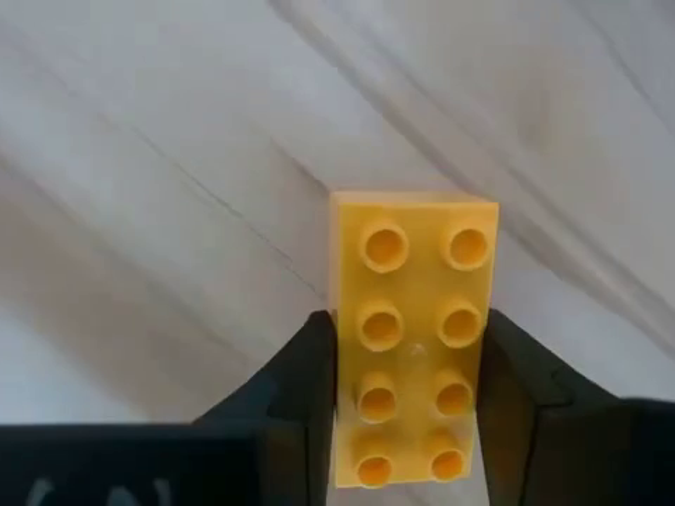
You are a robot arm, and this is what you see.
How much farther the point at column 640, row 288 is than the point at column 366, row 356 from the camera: 3.1cm.
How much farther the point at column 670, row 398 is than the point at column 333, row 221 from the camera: 3.3cm.
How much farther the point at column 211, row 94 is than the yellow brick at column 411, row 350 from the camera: 2.4cm.
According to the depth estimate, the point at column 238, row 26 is 11.4cm from the camera.
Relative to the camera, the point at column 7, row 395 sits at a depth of 13.3cm.
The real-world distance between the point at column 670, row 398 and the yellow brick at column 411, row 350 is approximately 9.3cm.
